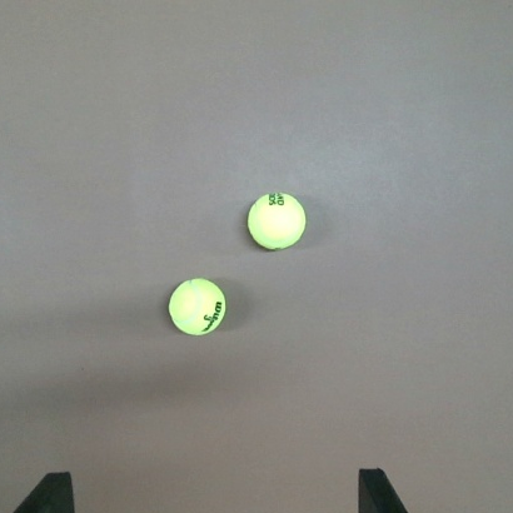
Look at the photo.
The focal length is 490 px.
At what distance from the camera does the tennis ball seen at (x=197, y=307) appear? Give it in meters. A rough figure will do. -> Approximately 0.56 m
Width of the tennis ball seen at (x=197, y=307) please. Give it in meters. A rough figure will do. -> Approximately 0.06 m
